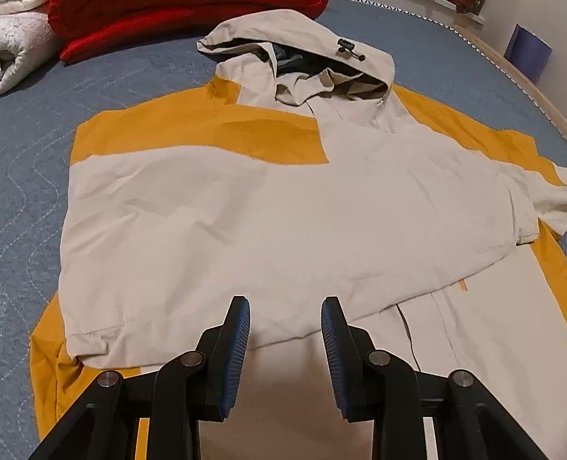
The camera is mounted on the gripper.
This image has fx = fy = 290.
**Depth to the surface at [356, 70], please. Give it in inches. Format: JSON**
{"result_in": 13.3}

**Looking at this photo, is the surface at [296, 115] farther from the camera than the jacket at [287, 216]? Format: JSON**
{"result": true}

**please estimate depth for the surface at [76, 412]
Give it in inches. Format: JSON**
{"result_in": 2.0}

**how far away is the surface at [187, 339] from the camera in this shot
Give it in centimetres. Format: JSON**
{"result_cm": 17.8}

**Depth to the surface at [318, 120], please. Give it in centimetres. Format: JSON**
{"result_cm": 31.2}

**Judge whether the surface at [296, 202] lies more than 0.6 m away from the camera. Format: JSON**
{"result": false}

